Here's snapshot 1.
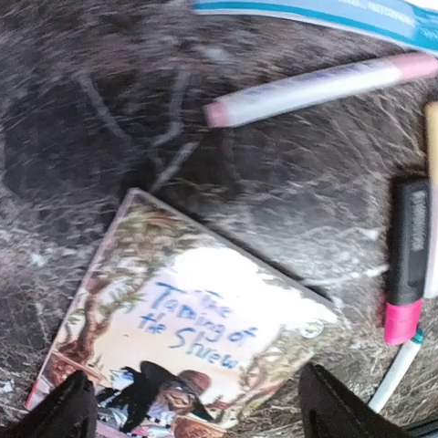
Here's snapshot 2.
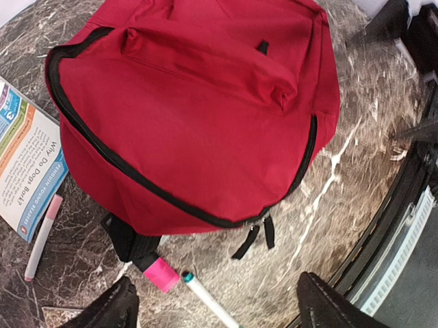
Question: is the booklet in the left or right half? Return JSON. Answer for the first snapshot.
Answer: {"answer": "right"}

